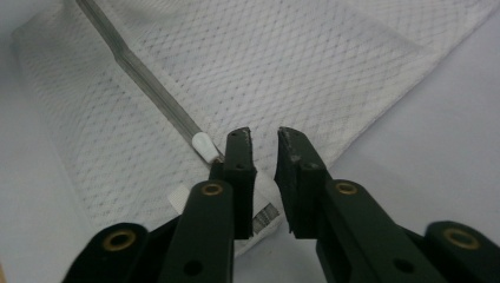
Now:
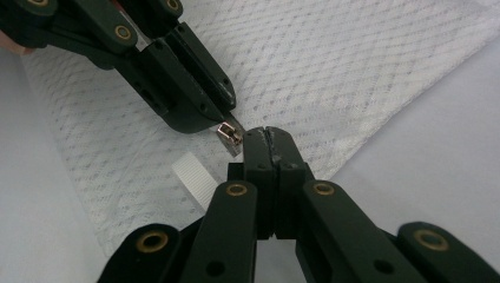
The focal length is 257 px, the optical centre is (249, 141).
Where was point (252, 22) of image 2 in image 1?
[233, 69]
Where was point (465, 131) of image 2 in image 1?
[413, 151]
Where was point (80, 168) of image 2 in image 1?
[94, 205]
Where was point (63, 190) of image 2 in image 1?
[80, 226]
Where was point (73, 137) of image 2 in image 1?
[87, 179]
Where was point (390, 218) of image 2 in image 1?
hidden
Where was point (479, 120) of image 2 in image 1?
[424, 141]
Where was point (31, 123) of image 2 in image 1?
[50, 169]
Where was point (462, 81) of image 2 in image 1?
[410, 108]
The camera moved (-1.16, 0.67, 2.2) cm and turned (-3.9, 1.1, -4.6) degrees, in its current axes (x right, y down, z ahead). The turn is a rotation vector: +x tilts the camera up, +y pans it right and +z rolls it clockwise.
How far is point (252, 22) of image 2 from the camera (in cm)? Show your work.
In image 1: (233, 69)
Lens distortion: small
Without the rotation = (233, 69) rotated by (3.9, -1.1, 4.6) degrees = (234, 48)
Disparity in y = 48 - 22 = 26 px
Pixels from centre = 48 - 141 = -93 px
Depth = (focal length * move down - pixels from centre * move ahead) / disparity = (257 * 0.67 - (-93) * 2.2) / 26 = (172.19 - (-204.6)) / 26 = 376.79 / 26 = 14.5 cm
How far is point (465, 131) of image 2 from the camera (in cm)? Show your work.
In image 1: (413, 151)
Lens distortion: small
Without the rotation = (413, 151) rotated by (3.9, -1.1, 4.6) degrees = (405, 146)
Disparity in x = 405 - 465 = -60 px
Pixels from centre = 405 - 249 = 156 px
Depth = (focal length * move right - pixels from centre * move ahead) / disparity = (257 * (-1.16) - 156 * 2.2) / (-60) = (-298.12 - 343.2) / (-60) = -641.32 / (-60) = 10.7 cm
